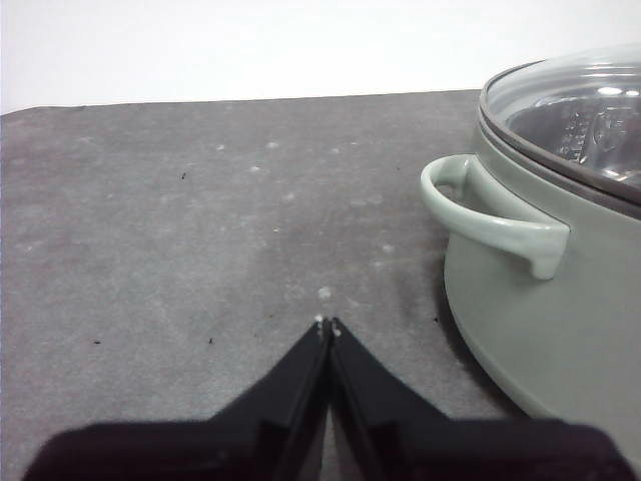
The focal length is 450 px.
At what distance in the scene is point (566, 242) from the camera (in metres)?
0.17

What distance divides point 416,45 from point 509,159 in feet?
1.92

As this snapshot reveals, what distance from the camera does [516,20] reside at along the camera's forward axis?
0.70 m

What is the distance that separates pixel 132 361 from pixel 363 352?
0.22 metres

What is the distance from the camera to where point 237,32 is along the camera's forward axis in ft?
2.23

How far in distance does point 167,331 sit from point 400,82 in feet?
1.91

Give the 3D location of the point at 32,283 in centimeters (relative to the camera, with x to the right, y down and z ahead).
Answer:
(-22.5, 3.2, 34.9)

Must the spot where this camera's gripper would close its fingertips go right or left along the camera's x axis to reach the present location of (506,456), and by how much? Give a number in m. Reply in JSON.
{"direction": "right", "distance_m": 0.020}

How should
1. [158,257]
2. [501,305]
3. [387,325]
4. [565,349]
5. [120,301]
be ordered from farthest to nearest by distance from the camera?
[158,257]
[120,301]
[387,325]
[501,305]
[565,349]

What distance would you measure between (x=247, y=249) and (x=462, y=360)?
0.19 meters

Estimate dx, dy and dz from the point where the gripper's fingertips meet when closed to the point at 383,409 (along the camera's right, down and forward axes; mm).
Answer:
(10, 3, -52)

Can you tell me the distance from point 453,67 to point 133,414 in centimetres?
67.9

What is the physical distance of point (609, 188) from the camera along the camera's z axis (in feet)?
0.50

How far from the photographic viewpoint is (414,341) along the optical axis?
286 millimetres

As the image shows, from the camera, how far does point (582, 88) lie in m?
0.29

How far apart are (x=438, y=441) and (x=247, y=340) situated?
9.79 inches

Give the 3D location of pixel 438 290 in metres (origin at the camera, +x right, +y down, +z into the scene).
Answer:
(0.079, 0.035, 0.325)

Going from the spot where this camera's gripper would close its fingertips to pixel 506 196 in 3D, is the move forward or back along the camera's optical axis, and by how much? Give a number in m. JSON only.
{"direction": "forward", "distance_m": 0.056}

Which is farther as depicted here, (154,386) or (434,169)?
(154,386)

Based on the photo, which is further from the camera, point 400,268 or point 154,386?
point 400,268

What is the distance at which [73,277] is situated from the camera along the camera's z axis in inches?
13.88

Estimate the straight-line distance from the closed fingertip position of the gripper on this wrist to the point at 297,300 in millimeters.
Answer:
191

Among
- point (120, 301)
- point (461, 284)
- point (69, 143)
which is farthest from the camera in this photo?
point (69, 143)

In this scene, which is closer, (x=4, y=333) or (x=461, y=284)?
(x=461, y=284)

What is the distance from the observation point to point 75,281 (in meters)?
0.35

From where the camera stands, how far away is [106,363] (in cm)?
27.9

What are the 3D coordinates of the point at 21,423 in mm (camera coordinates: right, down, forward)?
(-166, 99, 247)
